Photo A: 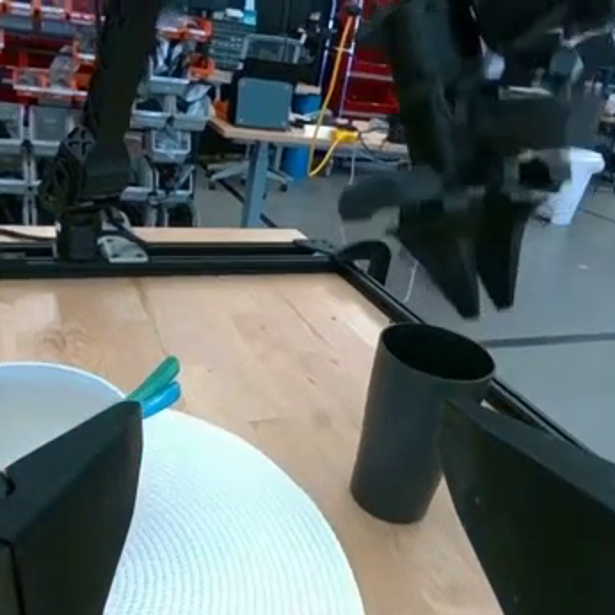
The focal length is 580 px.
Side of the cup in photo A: right.
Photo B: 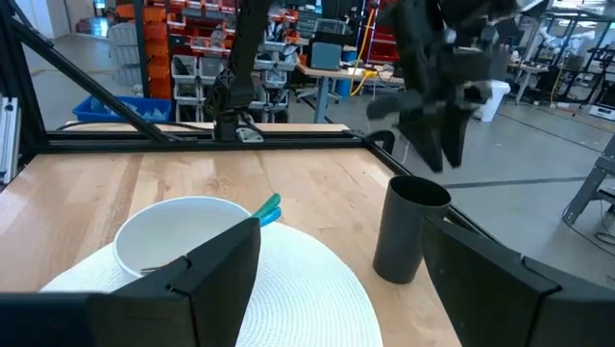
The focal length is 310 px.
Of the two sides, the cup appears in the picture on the right.
